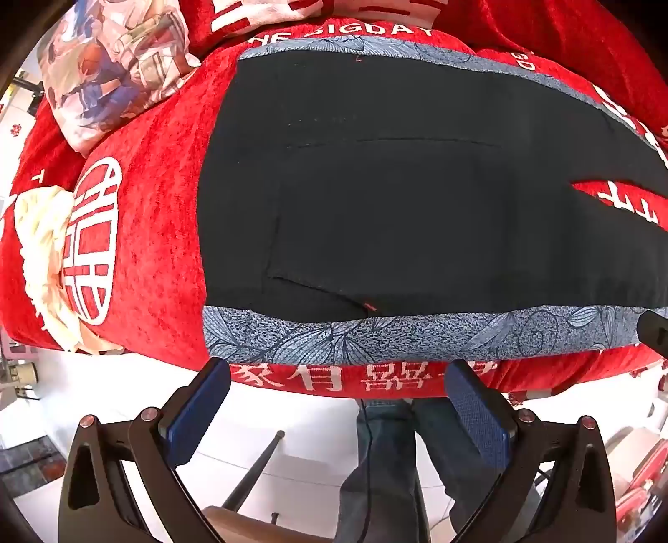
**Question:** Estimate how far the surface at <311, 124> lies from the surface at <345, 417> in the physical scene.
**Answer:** about 70.7 cm

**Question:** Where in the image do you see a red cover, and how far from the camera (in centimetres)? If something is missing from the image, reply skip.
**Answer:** <158, 250>, 23.3 cm

